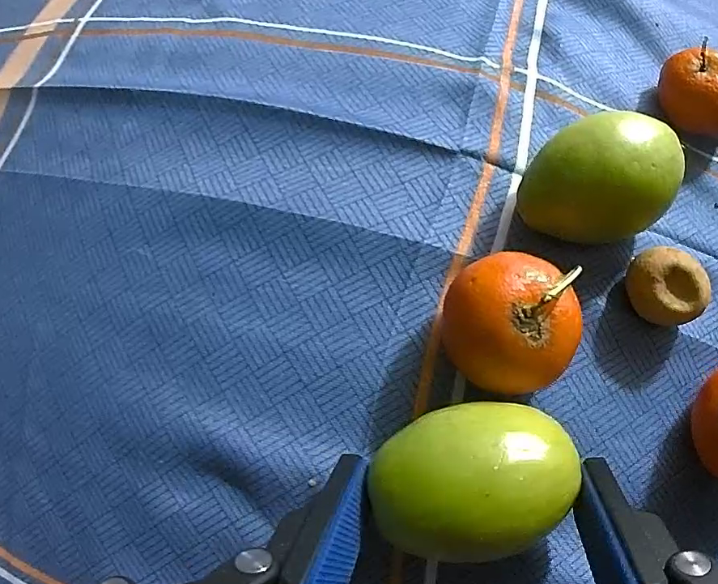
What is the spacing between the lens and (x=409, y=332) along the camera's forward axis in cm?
14.1

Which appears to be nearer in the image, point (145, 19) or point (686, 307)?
point (686, 307)

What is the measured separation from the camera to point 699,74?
13.7cm

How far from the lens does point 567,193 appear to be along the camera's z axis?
126mm

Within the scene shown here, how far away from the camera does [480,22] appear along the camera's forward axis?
17.4 cm

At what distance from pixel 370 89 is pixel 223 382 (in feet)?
0.352

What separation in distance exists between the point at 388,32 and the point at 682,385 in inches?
6.49

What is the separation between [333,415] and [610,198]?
3.84 inches

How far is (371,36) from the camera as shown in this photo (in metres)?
0.171

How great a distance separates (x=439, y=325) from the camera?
0.141m

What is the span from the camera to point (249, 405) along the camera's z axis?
138 mm

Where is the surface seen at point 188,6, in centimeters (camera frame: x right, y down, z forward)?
(-8.0, -12.3, 18.2)

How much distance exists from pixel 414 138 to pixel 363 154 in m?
0.017

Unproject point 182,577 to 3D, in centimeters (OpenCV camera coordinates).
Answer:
(-5.7, 8.1, 12.5)

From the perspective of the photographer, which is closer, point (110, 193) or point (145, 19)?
point (110, 193)

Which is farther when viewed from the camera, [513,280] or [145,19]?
[145,19]

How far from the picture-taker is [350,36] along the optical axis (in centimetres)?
17.2

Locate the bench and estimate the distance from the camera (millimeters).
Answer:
(175, 187), 157 millimeters
